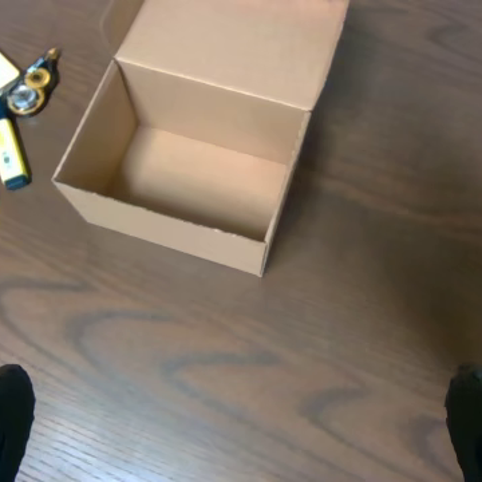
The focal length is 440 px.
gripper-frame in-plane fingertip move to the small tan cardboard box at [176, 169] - left by 6.5 centimeters, down by 5.8 centimeters
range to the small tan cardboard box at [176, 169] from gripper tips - 40.3 centimeters
